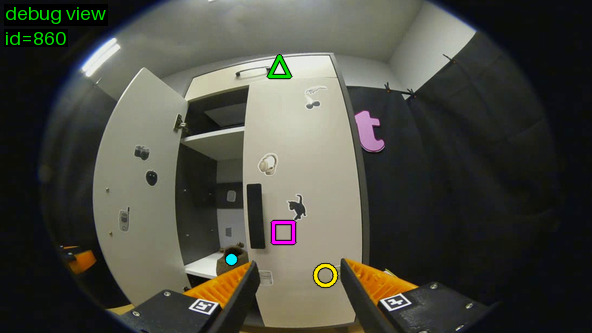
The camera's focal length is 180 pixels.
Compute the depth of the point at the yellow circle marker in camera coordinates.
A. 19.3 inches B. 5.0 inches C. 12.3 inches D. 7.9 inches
C
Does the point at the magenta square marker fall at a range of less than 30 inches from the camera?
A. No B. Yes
B
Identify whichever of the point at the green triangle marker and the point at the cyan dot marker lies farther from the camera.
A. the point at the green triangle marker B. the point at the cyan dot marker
A
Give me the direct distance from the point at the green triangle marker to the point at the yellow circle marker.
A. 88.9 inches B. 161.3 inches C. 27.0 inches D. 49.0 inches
C
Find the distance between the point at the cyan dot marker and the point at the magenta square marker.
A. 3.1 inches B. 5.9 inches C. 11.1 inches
B
